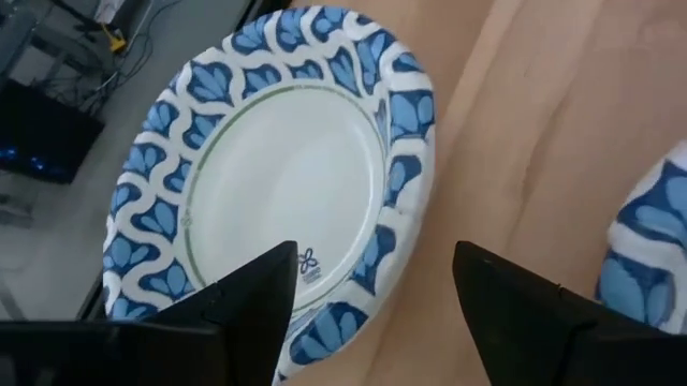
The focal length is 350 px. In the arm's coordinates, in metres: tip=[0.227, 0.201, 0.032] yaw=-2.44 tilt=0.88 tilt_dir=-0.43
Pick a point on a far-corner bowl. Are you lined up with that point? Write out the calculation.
Far-corner bowl: at (278, 171)
Where the gripper would land if lowered straight down: (381, 258)
Offset right in the picture ≈ -0.078 m
Offset up in the picture ≈ 0.069 m
Picture right, in the arm's axes = (cos(yaw), sin(yaw)) = (cos(-2.44), sin(-2.44)) = (-0.764, -0.645)
Picture up, in the arm's axes = (-sin(yaw), cos(yaw)) = (0.645, -0.764)
Move = offset right × picture right + offset up × picture up = -0.078 × (-0.764, -0.645) + 0.069 × (0.645, -0.764) = (0.104, -0.002) m
Goal = tip + move = (0.227, 0.201) + (0.104, -0.002) = (0.331, 0.199) m
Length of the move = √(0.104² + (-0.002)²) = 0.104 m
Lined up (within 0.02 m)? 0.104 ≥ 0.02, so no
